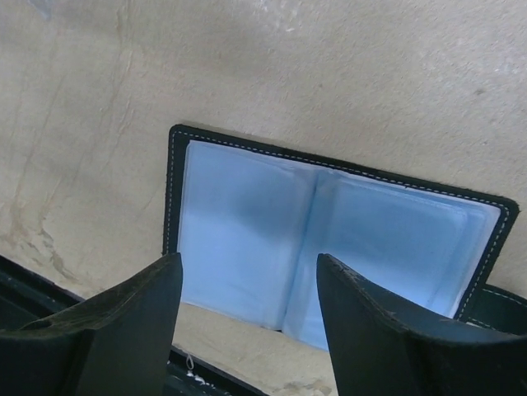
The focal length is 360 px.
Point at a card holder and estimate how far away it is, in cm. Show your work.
Position in the image: (271, 205)
Endpoints: (165, 216), (483, 289)
Apparent size = sqrt((483 - 165)^2 + (289 - 216)^2) = 326 px
Physical size: about 15.7 cm
Distance from the camera = focal length * physical size / apparent size = 360 * 15.7 / 326 = 17.3 cm
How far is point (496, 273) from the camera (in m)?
0.16
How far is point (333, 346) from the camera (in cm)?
11.4
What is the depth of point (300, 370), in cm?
21.4
